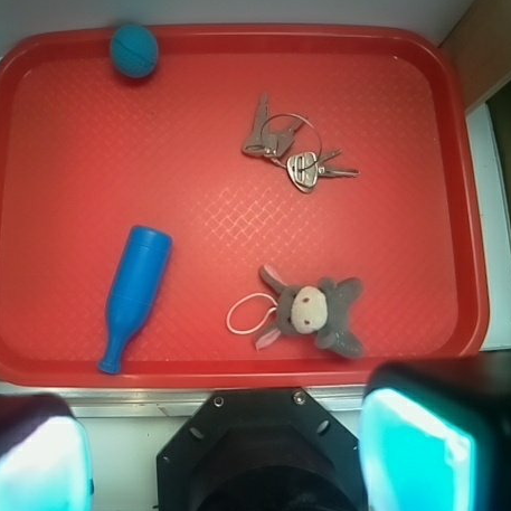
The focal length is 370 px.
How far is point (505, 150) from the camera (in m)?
0.31
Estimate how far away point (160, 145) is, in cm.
31.0
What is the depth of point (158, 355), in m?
0.29
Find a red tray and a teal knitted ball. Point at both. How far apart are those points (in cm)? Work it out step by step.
Red tray: pixel (56, 161), depth ≈ 30.8 cm
Teal knitted ball: pixel (135, 49), depth ≈ 29.5 cm
Difference in the image plane ≈ 11.3 cm
Depth difference = 30.8 - 29.5 = 1.3 cm
Distance = sqrt(difference in the image plane^2 + depth difference^2) = sqrt(11.3^2 + 1.3^2) = 11.4 cm
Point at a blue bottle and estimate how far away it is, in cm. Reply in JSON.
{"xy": [135, 293], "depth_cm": 26.8}
